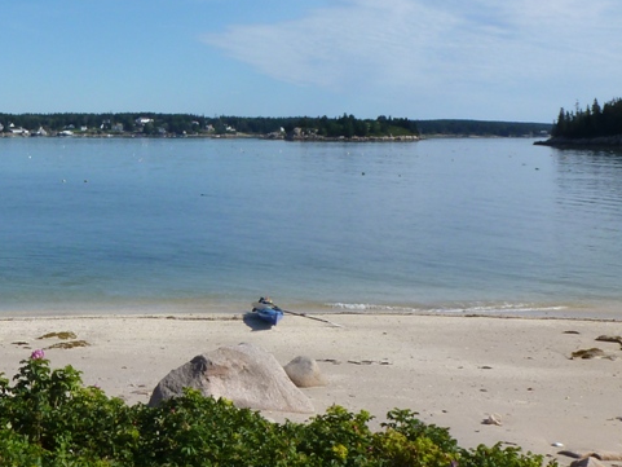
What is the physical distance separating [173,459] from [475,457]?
7.11 feet

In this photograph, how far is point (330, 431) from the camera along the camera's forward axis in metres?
6.68

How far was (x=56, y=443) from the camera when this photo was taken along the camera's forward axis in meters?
6.93

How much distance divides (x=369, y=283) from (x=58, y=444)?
22886 mm

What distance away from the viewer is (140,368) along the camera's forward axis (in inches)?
618

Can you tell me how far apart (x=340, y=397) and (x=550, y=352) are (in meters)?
6.70

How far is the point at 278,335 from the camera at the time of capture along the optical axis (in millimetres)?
19983

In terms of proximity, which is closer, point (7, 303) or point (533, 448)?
point (533, 448)

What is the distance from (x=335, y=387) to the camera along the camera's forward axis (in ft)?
47.7

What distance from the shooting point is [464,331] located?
2065 centimetres

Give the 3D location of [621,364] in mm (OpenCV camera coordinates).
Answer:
(6104, 2571, 17444)

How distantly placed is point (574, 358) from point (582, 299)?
31.8ft

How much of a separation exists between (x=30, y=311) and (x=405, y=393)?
13367mm

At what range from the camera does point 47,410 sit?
23.5ft

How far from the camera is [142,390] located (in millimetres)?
13715

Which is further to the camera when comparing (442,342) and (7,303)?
(7,303)

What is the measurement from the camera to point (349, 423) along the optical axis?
6849 millimetres

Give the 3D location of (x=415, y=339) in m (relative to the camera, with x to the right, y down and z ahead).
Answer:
(2.32, 2.35, 19.70)

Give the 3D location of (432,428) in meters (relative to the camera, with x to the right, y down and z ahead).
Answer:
(0.95, 1.53, 6.95)

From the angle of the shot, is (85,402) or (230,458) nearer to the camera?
(230,458)

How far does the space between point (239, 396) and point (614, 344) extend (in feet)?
35.9

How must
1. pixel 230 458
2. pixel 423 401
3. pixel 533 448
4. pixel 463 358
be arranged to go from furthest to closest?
pixel 463 358
pixel 423 401
pixel 533 448
pixel 230 458

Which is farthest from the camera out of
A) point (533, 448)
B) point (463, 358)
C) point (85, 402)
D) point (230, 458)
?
point (463, 358)
